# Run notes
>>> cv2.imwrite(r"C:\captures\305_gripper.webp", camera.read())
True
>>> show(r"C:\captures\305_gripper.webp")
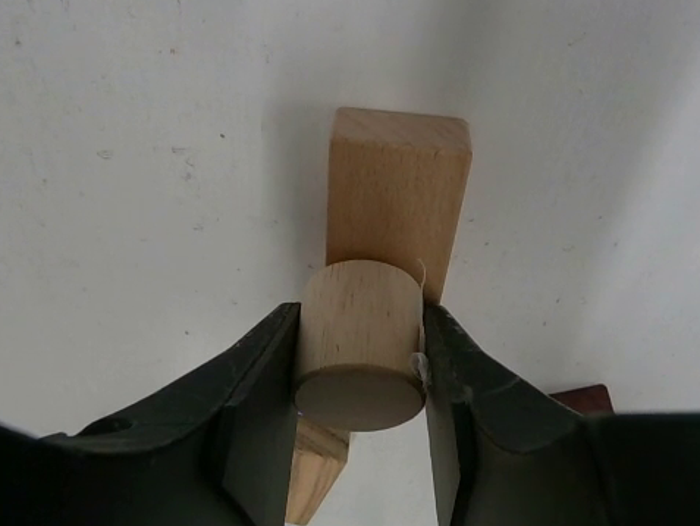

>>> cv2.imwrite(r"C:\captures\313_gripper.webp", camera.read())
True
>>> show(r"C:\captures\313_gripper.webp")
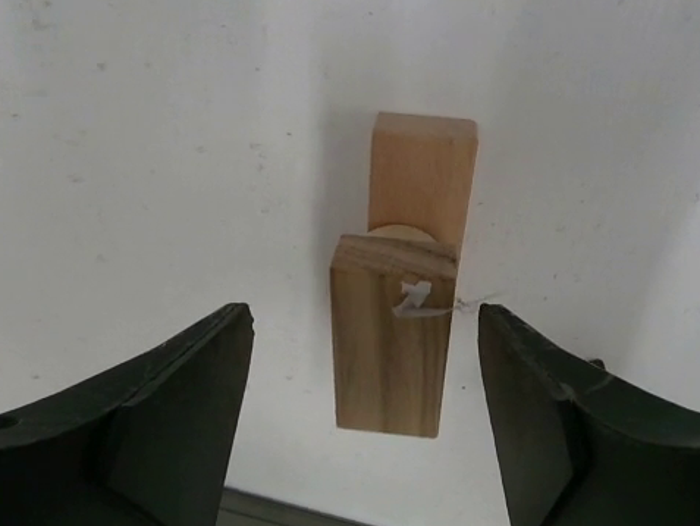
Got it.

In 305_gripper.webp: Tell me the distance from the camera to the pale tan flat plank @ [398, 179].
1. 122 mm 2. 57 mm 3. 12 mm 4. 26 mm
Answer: 1
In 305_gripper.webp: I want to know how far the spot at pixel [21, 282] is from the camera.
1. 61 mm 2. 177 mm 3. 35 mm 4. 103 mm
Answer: 2
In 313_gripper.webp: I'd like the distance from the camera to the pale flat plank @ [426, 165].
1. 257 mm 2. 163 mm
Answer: 2
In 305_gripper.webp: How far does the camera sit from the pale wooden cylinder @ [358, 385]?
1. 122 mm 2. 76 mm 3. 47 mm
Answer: 1
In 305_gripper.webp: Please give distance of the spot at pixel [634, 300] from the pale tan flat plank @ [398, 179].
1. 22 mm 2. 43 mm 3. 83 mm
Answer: 3
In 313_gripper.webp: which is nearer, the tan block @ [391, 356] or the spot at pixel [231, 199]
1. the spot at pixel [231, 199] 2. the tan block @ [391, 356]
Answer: 2
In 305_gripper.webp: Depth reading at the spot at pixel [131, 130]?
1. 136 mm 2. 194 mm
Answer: 1
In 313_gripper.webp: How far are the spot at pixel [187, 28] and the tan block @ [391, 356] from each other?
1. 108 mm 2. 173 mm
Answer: 1
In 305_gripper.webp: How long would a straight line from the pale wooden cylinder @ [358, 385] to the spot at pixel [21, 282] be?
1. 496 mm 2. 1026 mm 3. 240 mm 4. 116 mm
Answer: 4
